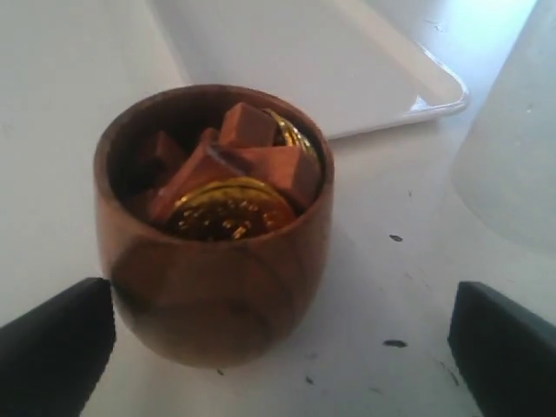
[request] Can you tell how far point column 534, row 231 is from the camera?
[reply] About 8.1 inches.
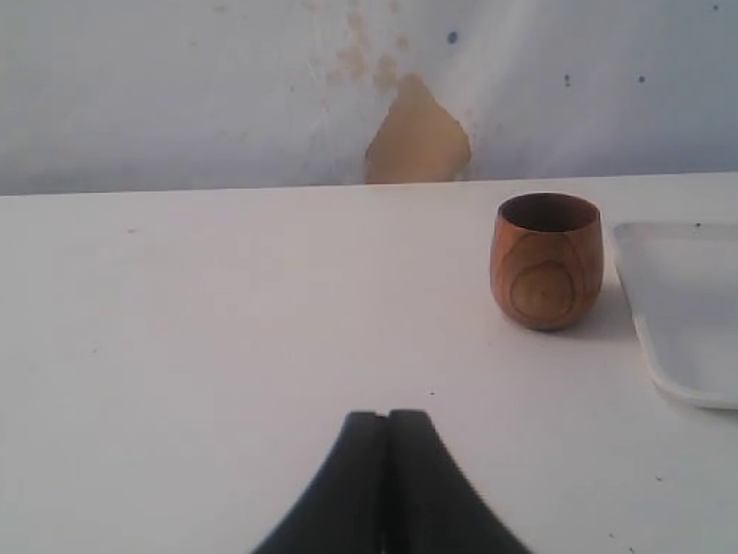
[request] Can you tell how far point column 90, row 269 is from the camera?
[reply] About 23.5 inches.
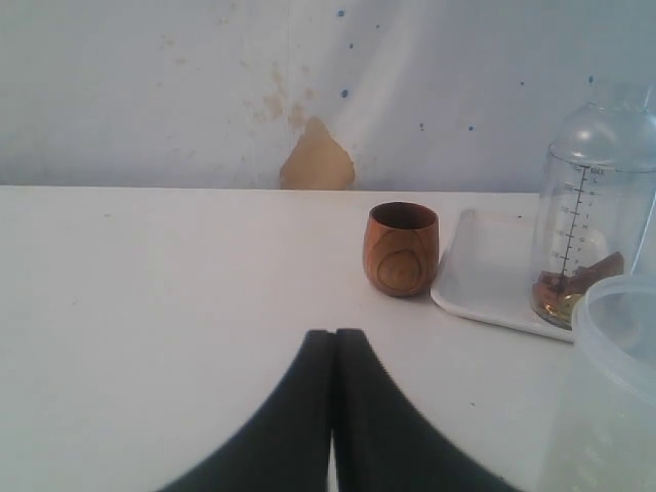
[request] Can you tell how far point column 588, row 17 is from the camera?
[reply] About 22.1 inches.
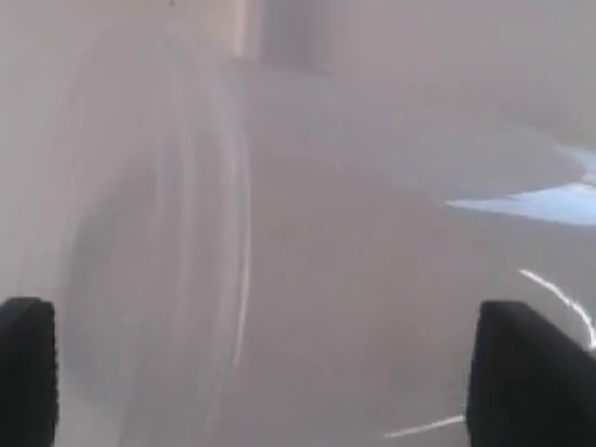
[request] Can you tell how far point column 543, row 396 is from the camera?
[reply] About 3.9 inches.
